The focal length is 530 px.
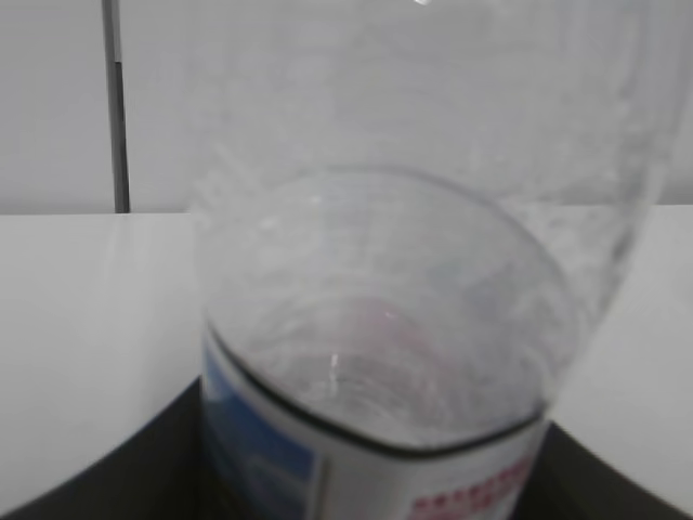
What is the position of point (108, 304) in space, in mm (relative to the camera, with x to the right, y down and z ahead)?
(-113, 28, 251)

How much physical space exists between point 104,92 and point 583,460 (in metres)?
0.296

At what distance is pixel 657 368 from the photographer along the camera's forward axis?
0.984ft

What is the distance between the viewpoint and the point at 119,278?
0.270 m

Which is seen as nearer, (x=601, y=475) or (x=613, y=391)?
(x=601, y=475)

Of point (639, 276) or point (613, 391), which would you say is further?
point (639, 276)

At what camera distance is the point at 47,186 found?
12.09 inches

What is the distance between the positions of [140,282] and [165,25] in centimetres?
13.6

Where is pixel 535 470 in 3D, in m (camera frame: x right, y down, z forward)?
(0.027, 0.032, 0.077)

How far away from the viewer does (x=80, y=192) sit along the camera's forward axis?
0.316 m

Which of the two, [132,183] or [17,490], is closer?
[17,490]

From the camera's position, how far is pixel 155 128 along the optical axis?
313 millimetres

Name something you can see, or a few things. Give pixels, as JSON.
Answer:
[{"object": "bottle", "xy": [413, 303]}]

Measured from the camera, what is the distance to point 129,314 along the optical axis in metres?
0.249

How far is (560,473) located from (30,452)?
0.571 ft

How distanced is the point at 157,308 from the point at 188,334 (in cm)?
2.3

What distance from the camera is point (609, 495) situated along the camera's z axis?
72 mm

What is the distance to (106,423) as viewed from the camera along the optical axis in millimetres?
196
